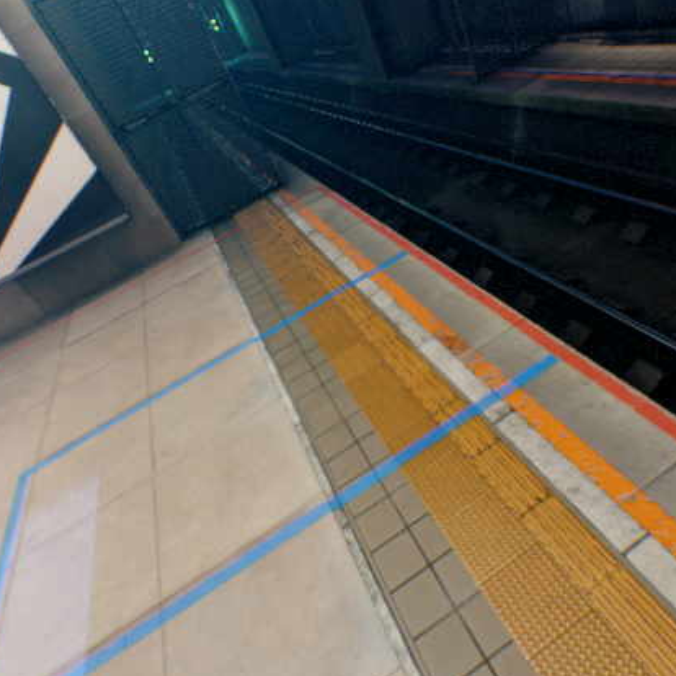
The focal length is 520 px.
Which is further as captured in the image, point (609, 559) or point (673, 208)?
point (673, 208)

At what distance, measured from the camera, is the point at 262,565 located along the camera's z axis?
4.40 metres

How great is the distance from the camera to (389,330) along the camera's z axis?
19.7 ft

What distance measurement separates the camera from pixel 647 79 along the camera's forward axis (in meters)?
8.32

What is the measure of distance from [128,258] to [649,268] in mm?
9535

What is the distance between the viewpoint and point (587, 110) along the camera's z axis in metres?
8.84

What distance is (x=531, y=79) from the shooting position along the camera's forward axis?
1065cm

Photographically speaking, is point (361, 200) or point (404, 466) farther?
point (361, 200)

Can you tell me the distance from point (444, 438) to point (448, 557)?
3.35 ft

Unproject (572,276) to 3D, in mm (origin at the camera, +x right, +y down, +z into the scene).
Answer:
(3338, -898, 7161)

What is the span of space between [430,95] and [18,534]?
13.2 m

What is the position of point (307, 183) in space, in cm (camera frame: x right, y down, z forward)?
(-64, -342, 1116)

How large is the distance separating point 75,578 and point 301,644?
99.1 inches

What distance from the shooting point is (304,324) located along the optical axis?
688cm

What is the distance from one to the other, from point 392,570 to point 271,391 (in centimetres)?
263

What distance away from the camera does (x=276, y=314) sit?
737cm

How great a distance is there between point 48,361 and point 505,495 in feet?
26.7

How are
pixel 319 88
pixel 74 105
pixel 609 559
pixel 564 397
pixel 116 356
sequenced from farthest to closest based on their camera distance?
pixel 319 88
pixel 74 105
pixel 116 356
pixel 564 397
pixel 609 559

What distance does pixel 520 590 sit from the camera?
3447 mm

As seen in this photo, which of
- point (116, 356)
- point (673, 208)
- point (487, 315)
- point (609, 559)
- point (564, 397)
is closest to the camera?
point (609, 559)

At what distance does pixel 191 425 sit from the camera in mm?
6190

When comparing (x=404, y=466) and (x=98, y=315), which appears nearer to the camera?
(x=404, y=466)

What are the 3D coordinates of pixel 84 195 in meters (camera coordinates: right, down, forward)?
(-4.48, -2.60, 9.36)
